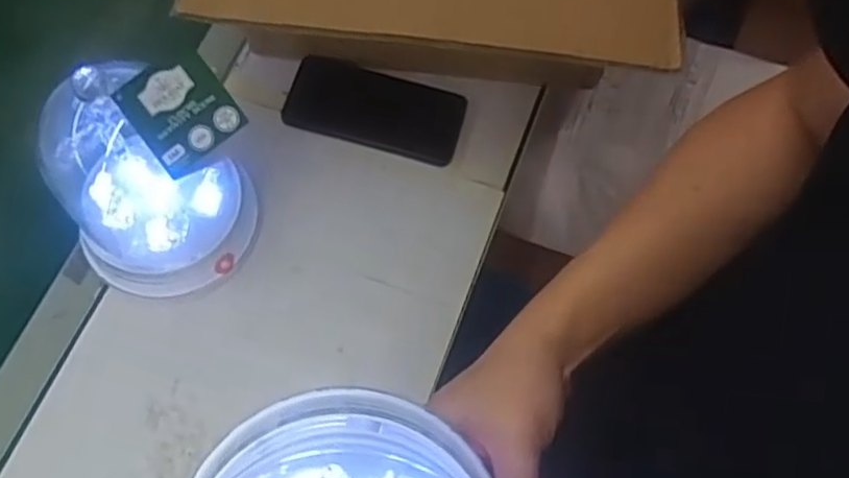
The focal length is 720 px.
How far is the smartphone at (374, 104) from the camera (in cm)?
70.1
